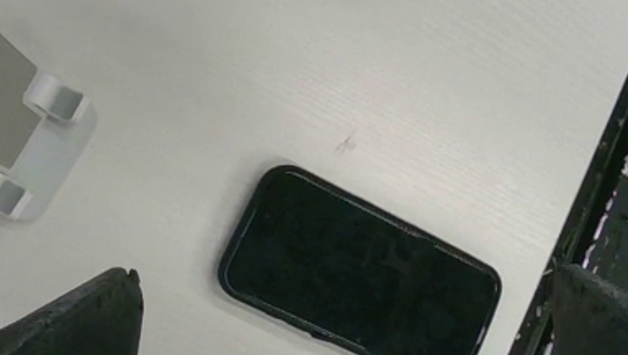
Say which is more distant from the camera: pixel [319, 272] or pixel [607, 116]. Pixel [607, 116]
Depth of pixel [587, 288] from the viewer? About 12.4 centimeters
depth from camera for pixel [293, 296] About 36.7 centimeters
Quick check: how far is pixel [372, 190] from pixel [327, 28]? About 9.2 centimeters
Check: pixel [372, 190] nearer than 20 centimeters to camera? No
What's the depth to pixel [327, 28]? About 39.1 centimeters
